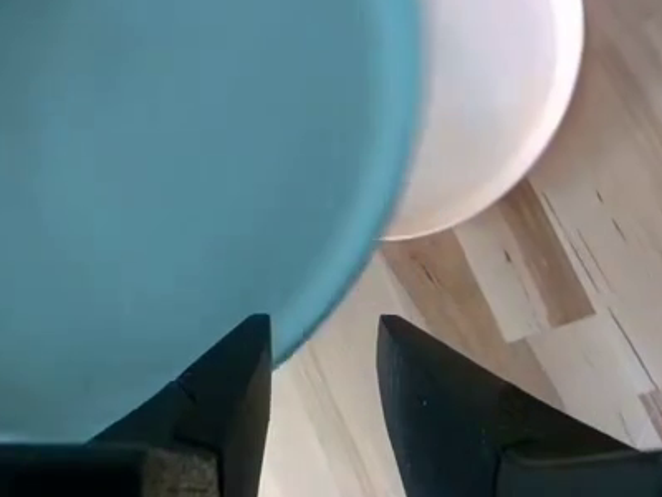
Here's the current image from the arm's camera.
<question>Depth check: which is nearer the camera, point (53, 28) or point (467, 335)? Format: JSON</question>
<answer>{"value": "point (53, 28)"}</answer>
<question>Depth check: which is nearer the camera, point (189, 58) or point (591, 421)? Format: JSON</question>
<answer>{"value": "point (189, 58)"}</answer>
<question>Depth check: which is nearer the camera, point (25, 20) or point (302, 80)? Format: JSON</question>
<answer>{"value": "point (302, 80)"}</answer>
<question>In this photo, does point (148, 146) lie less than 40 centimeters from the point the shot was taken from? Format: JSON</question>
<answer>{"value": true}</answer>
